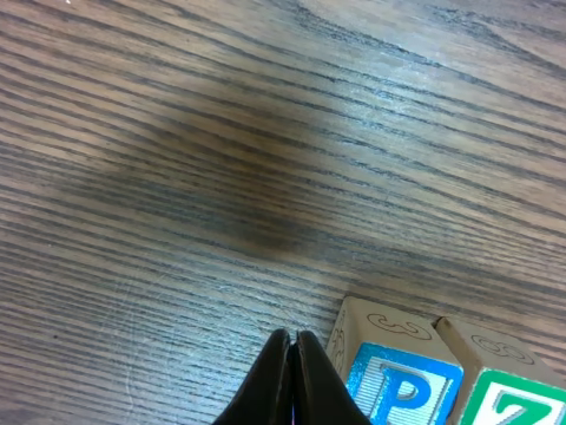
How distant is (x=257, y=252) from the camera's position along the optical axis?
126mm

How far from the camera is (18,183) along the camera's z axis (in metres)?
0.124

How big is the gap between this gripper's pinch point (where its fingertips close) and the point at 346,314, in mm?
30

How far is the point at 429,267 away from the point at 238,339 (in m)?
0.069

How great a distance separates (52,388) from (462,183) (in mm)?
158

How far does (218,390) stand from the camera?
13.6cm

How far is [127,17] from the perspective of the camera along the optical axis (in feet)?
0.374

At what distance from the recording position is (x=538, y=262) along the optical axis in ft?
0.410

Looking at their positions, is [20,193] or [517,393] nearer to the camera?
[517,393]

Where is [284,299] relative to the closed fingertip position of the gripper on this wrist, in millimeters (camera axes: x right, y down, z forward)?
(-1, -5, 34)

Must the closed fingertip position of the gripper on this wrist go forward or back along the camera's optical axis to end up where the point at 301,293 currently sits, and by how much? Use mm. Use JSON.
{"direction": "forward", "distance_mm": 34}

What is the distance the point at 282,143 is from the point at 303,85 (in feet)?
0.061

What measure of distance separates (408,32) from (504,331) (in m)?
0.104

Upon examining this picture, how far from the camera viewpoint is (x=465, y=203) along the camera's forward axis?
0.400 feet

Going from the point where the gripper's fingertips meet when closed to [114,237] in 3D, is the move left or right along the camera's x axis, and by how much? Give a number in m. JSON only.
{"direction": "left", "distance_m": 0.057}

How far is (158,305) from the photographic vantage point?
0.428 feet

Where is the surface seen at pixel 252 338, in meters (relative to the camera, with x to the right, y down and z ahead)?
(-0.010, 0.043, 0.132)

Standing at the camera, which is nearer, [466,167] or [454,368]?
[454,368]

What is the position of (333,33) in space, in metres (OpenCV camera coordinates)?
(0.015, -0.054, 0.113)

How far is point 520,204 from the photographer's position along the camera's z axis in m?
0.121

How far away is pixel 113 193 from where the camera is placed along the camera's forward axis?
0.406ft

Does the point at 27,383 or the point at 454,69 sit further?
the point at 27,383

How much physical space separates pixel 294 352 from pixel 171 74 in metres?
0.087

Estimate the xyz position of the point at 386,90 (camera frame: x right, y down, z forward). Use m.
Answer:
(0.032, -0.037, 0.116)

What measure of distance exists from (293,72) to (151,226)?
0.217 ft
